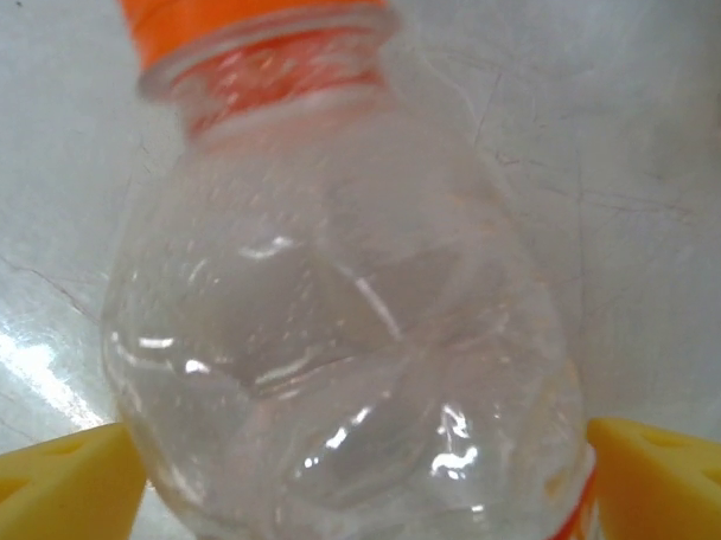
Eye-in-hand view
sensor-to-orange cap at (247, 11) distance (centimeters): 8.0
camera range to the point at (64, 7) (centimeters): 8.6
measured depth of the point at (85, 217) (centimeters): 9.3
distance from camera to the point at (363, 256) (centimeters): 9.0
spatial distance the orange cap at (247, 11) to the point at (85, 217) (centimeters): 5.1
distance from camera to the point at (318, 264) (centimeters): 8.9
